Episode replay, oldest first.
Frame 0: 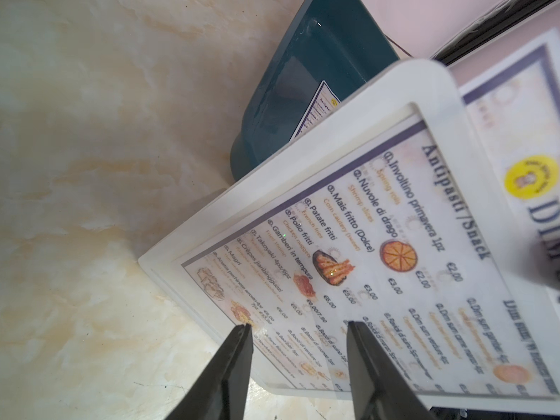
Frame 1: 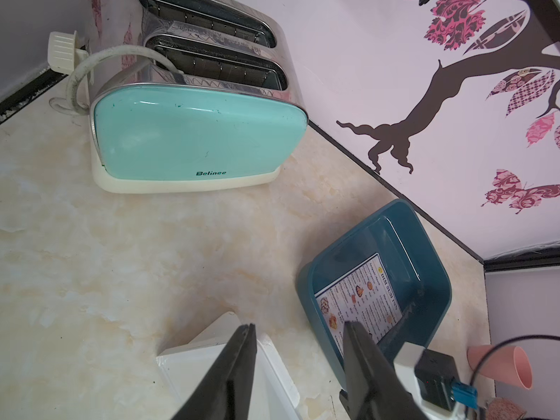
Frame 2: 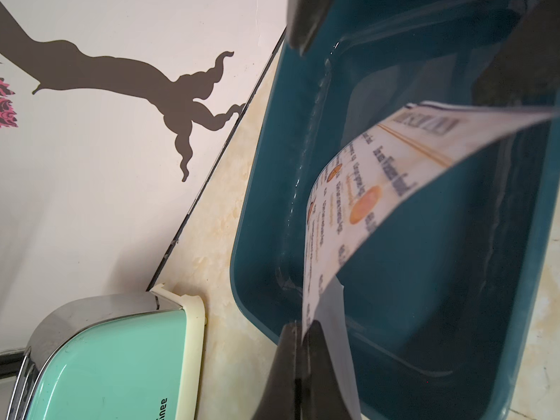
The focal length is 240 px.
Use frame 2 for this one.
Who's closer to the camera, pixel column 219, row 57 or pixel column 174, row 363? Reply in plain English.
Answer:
The nearer one is pixel column 174, row 363.
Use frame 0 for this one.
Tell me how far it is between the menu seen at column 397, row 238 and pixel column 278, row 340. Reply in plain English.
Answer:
About 100 mm, straight-line.
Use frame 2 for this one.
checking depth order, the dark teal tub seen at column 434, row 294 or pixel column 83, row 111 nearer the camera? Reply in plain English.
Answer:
The dark teal tub seen at column 434, row 294 is closest.
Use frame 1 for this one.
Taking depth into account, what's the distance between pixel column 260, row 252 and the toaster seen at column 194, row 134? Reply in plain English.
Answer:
I get 221 mm.
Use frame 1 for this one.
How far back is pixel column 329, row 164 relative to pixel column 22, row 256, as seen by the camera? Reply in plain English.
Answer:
My estimate is 268 mm.
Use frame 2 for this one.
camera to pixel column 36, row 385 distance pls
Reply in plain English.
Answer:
I'd say 278 mm.
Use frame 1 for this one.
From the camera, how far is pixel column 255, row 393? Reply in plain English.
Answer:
194 mm.
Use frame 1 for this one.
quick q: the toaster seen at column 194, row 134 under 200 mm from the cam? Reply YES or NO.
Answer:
NO.
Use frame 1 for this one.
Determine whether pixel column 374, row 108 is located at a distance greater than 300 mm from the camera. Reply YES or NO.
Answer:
YES.
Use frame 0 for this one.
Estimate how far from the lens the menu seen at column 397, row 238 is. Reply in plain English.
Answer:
It's roughly 91 mm from the lens.
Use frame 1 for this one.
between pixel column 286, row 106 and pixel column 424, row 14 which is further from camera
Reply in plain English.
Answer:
Pixel column 424, row 14, it's more distant.
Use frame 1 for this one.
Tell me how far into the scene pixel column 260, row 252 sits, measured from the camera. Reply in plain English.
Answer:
It's 420 mm away.
